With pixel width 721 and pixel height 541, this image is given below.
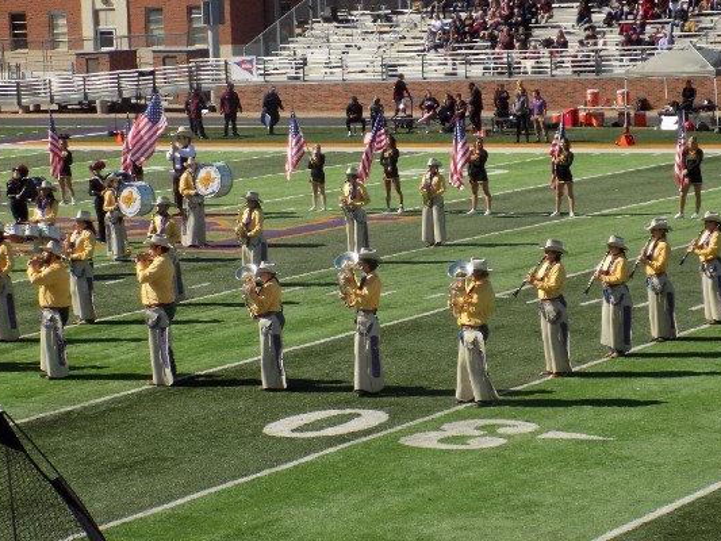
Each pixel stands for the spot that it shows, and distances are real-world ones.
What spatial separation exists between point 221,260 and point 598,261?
7.13m

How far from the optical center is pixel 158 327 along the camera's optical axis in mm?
26645

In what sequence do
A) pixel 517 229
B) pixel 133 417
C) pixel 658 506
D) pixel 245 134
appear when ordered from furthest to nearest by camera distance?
pixel 245 134 > pixel 517 229 > pixel 133 417 > pixel 658 506

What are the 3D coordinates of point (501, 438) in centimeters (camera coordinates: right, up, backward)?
(154, -184, -2294)

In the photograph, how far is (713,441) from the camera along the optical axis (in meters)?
22.4

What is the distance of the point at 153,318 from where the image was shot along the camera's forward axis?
26.8m

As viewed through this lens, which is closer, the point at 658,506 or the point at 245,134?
the point at 658,506

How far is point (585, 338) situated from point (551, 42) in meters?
42.3

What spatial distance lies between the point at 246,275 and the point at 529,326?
18.2ft

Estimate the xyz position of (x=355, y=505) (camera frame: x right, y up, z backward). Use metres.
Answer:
(-0.05, -2.29, -20.46)

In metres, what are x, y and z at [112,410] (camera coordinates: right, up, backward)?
(-3.00, -1.70, -25.37)

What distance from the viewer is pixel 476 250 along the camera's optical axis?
38.5 meters

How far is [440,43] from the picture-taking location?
74127 millimetres

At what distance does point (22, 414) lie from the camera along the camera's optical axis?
25.4 m

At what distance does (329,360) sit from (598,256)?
1004cm

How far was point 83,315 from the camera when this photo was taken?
3224cm

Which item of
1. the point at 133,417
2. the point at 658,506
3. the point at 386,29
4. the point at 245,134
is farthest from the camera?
the point at 386,29

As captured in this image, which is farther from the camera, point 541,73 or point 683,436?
point 541,73

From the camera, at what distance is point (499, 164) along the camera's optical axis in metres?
54.2

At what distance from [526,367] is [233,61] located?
50.2 m

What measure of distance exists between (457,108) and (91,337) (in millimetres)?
30778

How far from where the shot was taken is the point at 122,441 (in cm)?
2369
